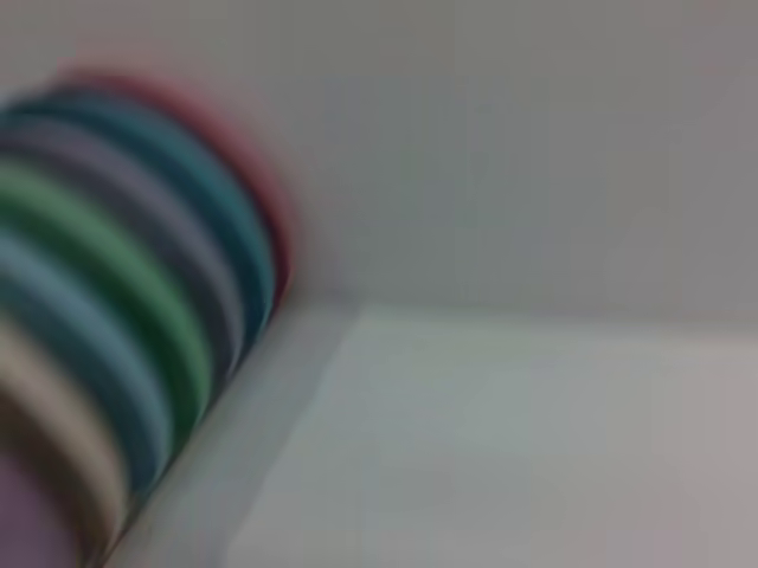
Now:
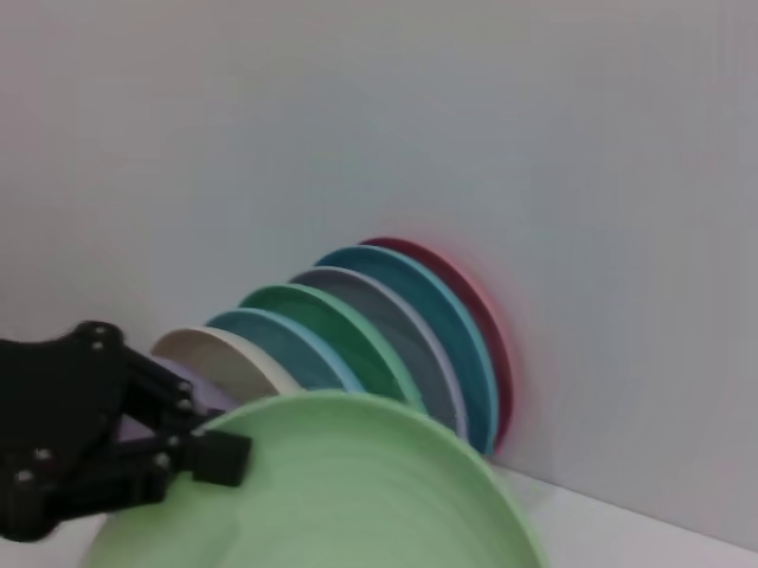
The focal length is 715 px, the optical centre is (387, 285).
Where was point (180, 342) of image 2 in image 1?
out of view
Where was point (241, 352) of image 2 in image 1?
out of view
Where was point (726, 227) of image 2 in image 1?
out of view
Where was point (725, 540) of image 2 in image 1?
[534, 333]
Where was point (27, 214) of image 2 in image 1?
out of view
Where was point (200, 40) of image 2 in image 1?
out of view
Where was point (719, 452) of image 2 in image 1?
[511, 246]
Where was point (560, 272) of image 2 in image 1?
[298, 78]
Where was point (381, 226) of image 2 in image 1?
[65, 63]
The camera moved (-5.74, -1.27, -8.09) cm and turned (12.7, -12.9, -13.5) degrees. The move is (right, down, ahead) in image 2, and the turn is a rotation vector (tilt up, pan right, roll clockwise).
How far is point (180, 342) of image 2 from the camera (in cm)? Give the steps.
Same point in image 1: out of view, so can't triangulate
Depth ~ 43.2 cm
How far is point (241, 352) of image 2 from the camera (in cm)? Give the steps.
Same point in image 1: out of view, so can't triangulate
Depth ~ 38.4 cm
